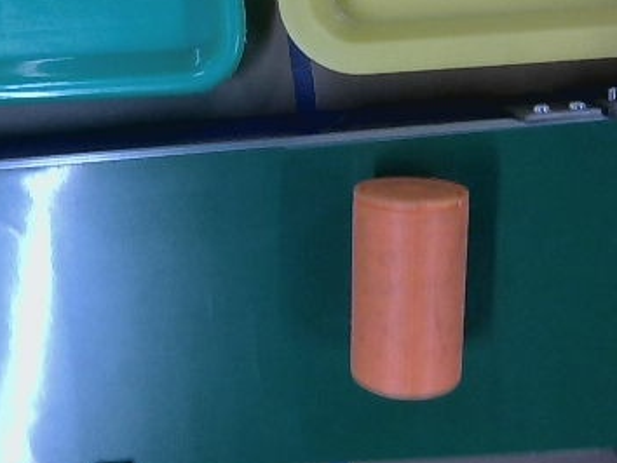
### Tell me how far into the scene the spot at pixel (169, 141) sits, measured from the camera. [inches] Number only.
16.2

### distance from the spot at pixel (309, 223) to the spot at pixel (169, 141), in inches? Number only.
4.1

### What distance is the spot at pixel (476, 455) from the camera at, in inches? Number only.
14.5

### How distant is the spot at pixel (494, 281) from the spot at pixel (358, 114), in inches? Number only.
4.3

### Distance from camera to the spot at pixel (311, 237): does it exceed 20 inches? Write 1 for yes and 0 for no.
0

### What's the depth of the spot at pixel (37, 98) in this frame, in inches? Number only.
15.2

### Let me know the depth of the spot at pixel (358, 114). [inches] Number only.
15.8

